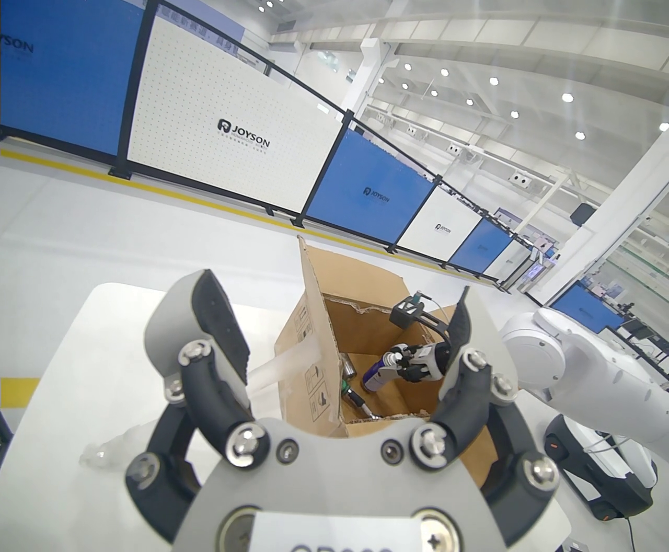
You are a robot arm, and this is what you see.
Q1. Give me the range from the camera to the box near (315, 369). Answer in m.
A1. Estimated at 0.35 m.

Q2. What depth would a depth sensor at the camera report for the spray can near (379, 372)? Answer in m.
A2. It's 0.50 m away.

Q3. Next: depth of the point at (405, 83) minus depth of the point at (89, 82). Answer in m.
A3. The gap is 7.41 m.

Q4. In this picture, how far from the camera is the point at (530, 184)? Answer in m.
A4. 7.22 m from the camera.

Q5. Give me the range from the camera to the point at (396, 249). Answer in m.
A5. I'd estimate 3.67 m.

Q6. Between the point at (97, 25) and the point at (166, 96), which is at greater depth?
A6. The point at (166, 96) is more distant.

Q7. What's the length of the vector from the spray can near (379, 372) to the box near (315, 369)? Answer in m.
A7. approx 0.20 m

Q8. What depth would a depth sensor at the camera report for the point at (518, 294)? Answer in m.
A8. It's 5.82 m away.

